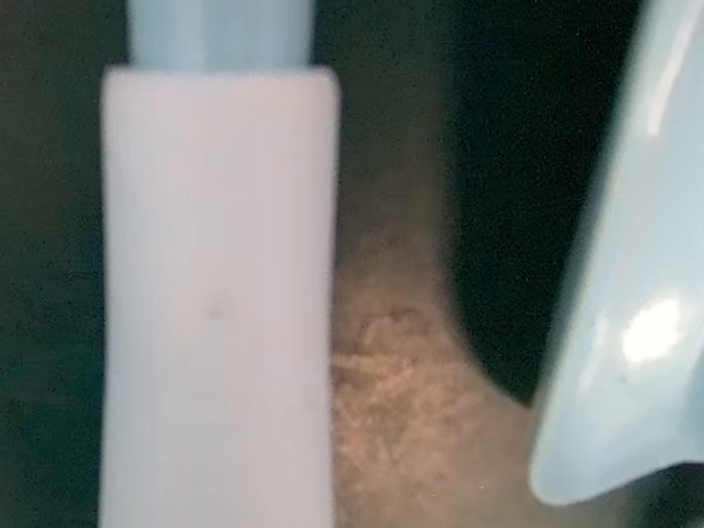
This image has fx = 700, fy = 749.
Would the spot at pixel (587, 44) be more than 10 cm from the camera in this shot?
no
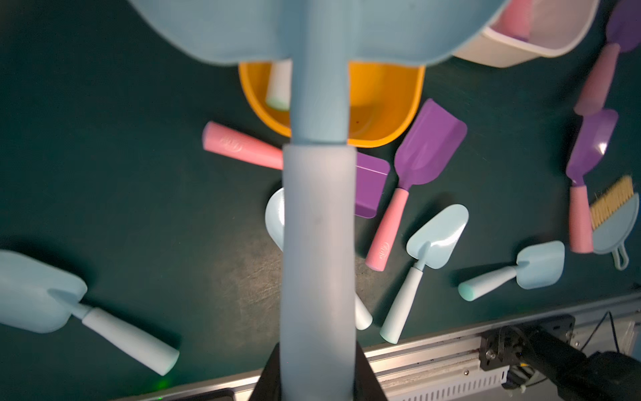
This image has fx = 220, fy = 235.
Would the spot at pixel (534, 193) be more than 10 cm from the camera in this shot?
yes
